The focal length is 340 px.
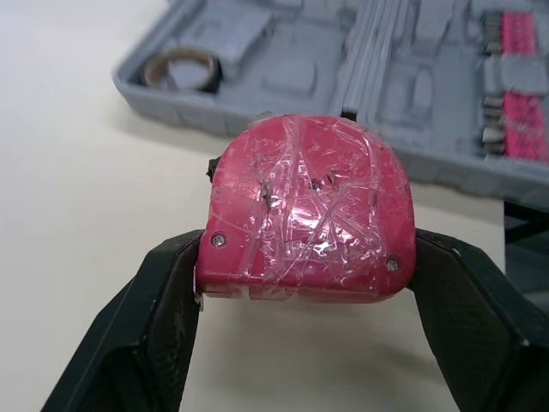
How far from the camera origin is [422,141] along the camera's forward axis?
16.7cm

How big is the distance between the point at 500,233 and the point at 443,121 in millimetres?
63

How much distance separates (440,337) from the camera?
7.8 centimetres

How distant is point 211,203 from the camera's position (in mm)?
93

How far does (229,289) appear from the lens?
84mm

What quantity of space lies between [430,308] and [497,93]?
0.141 metres

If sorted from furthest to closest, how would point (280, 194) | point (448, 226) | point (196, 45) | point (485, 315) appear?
point (196, 45) → point (448, 226) → point (280, 194) → point (485, 315)

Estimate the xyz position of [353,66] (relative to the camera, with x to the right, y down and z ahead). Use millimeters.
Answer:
(40, -72, 174)

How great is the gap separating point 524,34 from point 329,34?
11.1cm

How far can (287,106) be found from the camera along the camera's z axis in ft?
0.578

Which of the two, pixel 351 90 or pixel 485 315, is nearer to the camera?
pixel 485 315

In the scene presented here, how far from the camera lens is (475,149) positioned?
0.533 ft

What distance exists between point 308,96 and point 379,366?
0.442ft

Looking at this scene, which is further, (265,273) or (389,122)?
(389,122)

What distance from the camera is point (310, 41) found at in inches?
8.18

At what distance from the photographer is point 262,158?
3.83 inches

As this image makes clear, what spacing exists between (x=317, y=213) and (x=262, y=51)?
148 millimetres

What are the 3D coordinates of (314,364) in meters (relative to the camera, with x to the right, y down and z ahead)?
(0.012, 0.051, 0.106)

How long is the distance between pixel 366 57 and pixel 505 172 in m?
0.090

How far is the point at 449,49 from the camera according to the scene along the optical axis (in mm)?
203

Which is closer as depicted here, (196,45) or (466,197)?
(466,197)

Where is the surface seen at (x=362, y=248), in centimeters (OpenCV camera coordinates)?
(2.1, 1.1, 8.4)

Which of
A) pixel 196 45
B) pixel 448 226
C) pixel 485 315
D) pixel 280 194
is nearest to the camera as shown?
pixel 485 315
